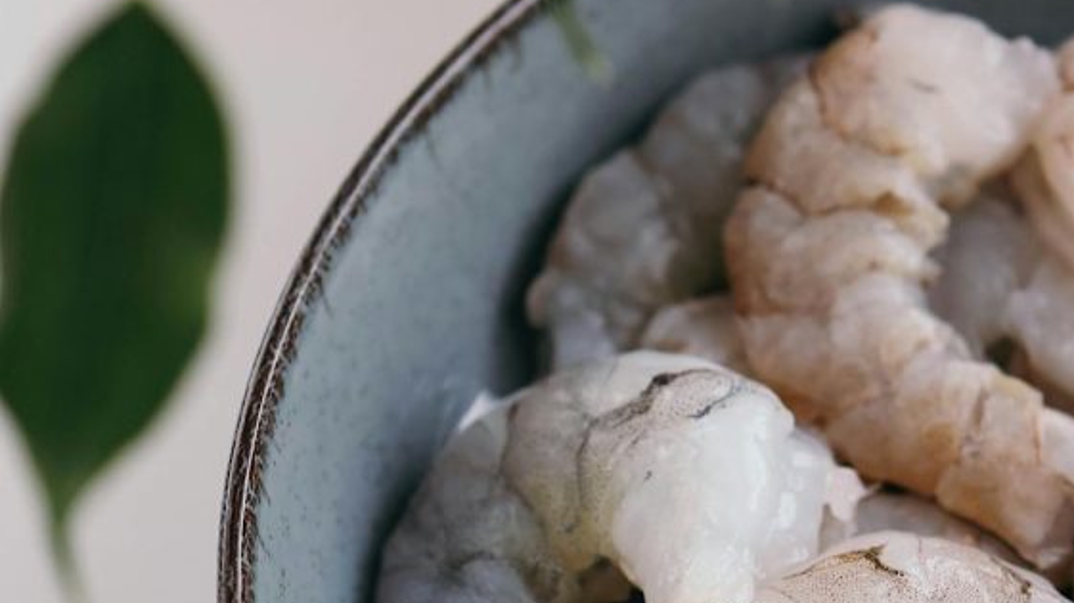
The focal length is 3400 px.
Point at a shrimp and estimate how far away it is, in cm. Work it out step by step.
Location: (877, 274)
Opposite edges: (845, 35), (1042, 567)
Span in the image = √((1042 - 845)² + (567 - 35)²) = 567 px
Real span ≈ 5.8 cm
Depth = focal length × real span / span in the image = 3400 × 5.8 / 567 = 34.8 cm
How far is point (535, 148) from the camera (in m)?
0.358
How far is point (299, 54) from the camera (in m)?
0.414
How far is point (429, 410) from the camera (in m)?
0.349
